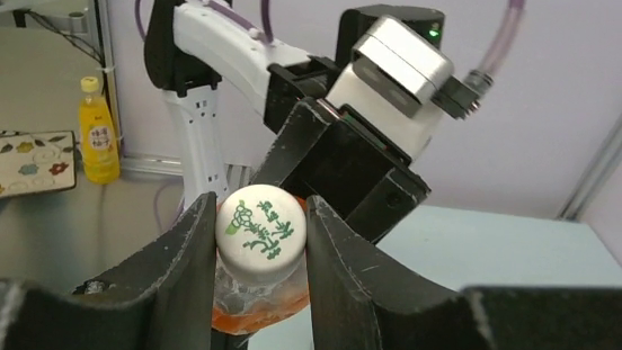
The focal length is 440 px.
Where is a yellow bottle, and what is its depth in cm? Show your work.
Pixel: (99, 151)
Edges: (80, 132), (113, 127)
Size in the image = √((113 - 80)² + (132 - 127)²) = 33 px
True size ≈ 5.9 cm
Depth = focal length · true size / size in the image = 440 · 5.9 / 33 = 78.7 cm
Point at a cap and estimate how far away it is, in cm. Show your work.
Pixel: (259, 218)
Edges: (260, 185), (260, 285)
Size in the image = 285 - 185 = 100 px
True size ≈ 3.2 cm
Depth = focal length · true size / size in the image = 440 · 3.2 / 100 = 14.1 cm
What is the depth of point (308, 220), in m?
0.128
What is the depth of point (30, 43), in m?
1.381
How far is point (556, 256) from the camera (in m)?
0.847
